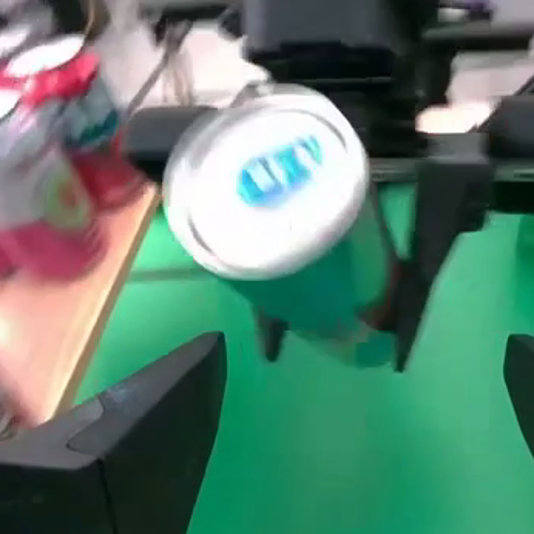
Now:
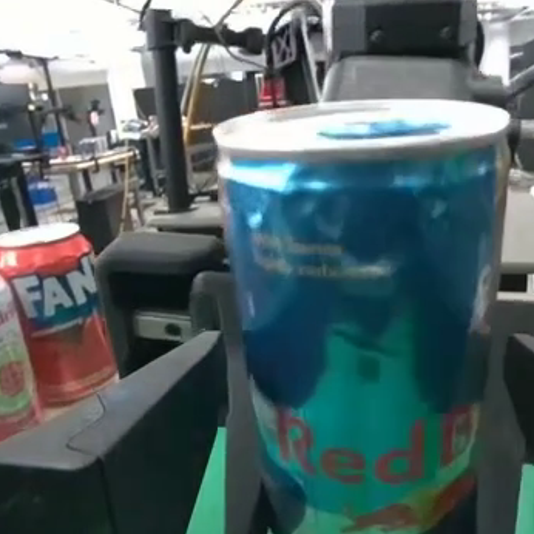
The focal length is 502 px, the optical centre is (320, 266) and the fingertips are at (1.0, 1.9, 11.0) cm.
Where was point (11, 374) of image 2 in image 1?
[67, 194]
